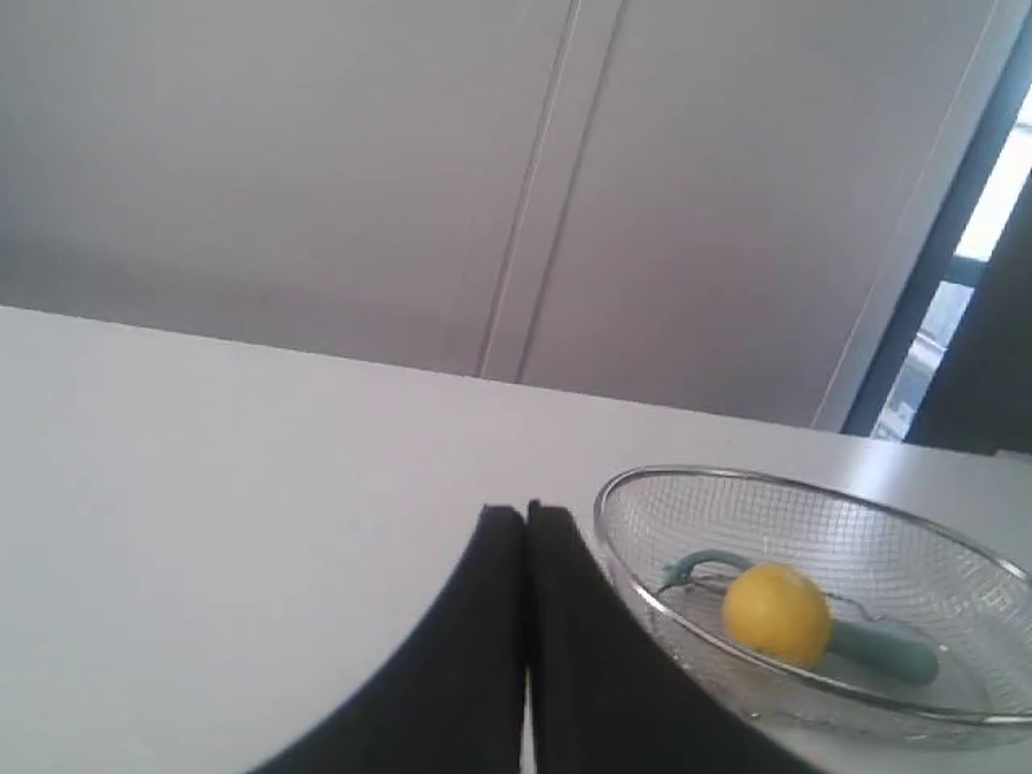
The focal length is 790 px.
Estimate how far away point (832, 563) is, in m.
0.551
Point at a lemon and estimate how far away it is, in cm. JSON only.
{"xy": [776, 611], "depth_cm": 42.2}
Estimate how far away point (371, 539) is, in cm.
48.0
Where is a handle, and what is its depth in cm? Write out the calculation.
Location: (905, 660)
Edge pixels: (877, 670), (891, 633)
Size in pixels = √((891 − 877)² + (670 − 633)²) = 40 px
True size ≈ 2.3 cm
Distance = focal length × true size ÷ size in pixels = 790 × 2.3 ÷ 40 = 45.4 cm
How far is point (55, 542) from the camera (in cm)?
41.0
